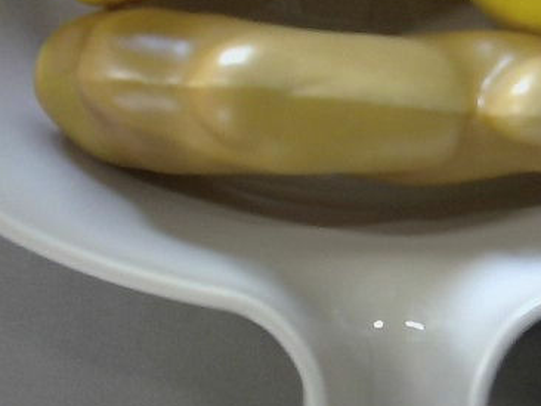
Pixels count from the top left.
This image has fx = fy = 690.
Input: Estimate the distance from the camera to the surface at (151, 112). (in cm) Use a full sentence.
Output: The camera is separated from the surface at (151, 112) by 12.9 centimeters.
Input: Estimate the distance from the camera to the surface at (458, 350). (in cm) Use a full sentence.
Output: The camera is separated from the surface at (458, 350) by 11.9 centimeters.
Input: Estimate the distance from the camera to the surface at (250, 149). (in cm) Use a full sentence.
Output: The camera is separated from the surface at (250, 149) by 12.7 centimeters.
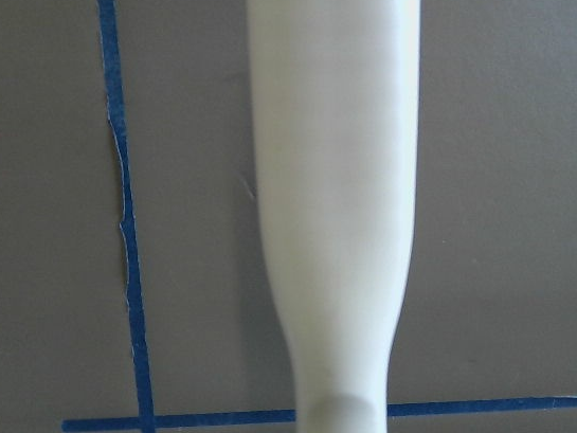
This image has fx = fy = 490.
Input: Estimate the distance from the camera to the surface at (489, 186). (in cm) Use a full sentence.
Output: The camera is separated from the surface at (489, 186) by 31.2 centimeters.
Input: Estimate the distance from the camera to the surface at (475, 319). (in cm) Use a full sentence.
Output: The camera is separated from the surface at (475, 319) by 33.4 centimeters.
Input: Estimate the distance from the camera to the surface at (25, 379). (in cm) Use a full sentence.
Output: The camera is separated from the surface at (25, 379) by 33.6 centimeters.
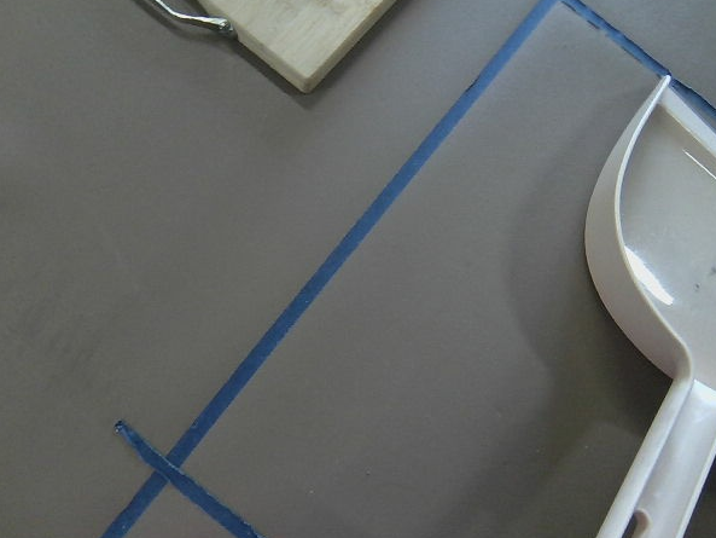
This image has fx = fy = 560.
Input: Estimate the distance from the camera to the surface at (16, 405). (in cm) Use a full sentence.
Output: The camera is separated from the surface at (16, 405) by 31.1 centimeters.
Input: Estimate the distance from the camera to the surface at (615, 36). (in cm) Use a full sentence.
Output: The camera is separated from the surface at (615, 36) by 38.9 centimeters.
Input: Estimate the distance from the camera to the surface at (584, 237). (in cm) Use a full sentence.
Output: The camera is separated from the surface at (584, 237) by 35.6 centimeters.
